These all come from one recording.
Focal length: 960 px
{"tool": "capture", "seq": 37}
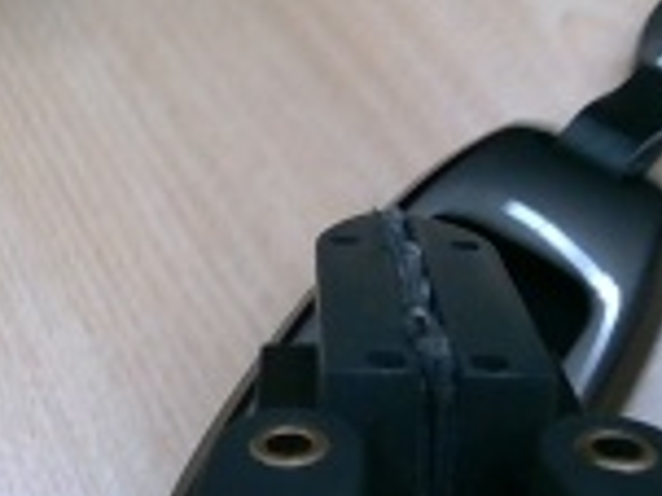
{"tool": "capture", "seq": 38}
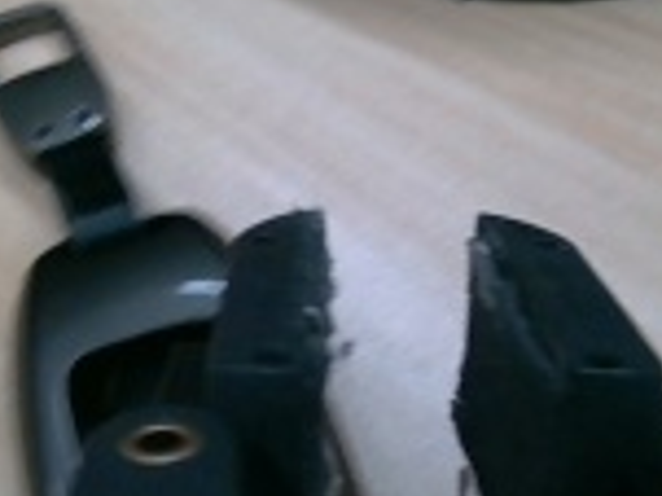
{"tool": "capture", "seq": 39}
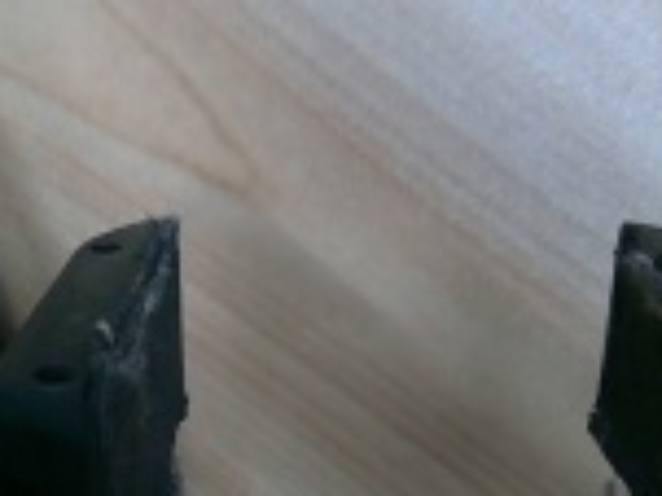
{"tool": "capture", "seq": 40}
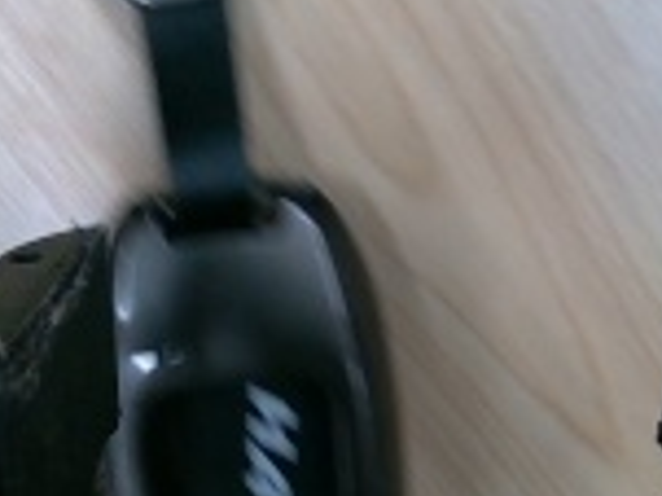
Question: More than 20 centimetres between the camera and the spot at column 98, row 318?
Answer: No

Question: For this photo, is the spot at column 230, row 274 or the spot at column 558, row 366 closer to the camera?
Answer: The spot at column 230, row 274

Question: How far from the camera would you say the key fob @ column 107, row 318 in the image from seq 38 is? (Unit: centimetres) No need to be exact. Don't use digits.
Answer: Thirteen centimetres

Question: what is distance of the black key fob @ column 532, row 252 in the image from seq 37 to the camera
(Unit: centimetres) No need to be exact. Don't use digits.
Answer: Twelve centimetres

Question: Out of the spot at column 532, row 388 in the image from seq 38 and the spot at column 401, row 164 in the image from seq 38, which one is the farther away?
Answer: The spot at column 401, row 164 in the image from seq 38

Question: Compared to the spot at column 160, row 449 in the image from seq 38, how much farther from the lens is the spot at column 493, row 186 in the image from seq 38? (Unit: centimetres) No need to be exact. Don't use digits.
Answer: Nine centimetres

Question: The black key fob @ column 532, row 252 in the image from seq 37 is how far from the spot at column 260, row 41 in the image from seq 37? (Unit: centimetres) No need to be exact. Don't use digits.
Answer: Eight centimetres

